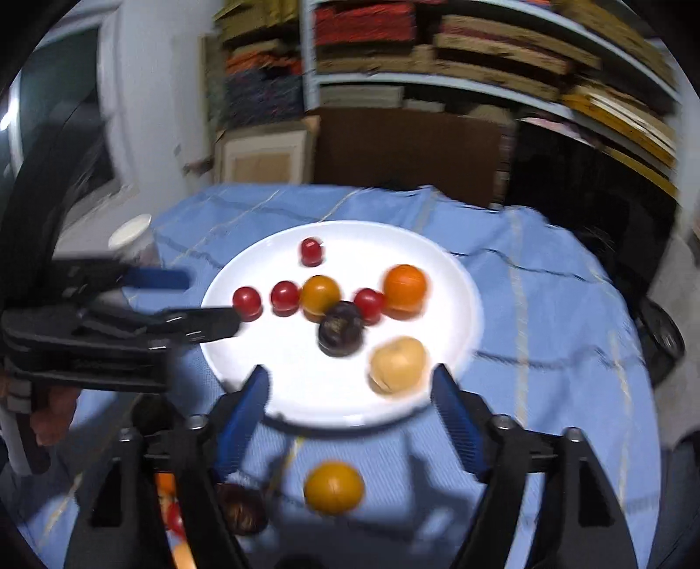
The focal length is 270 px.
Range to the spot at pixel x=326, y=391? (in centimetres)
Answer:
20 cm.
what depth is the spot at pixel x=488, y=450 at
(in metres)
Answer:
0.06 m.
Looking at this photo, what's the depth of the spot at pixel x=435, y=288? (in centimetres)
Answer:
27 cm.
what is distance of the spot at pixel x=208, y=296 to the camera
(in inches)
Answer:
9 in.
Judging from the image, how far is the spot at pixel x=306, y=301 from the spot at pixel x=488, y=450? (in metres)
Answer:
0.20 m.
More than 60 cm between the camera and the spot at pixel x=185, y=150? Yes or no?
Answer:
Yes.
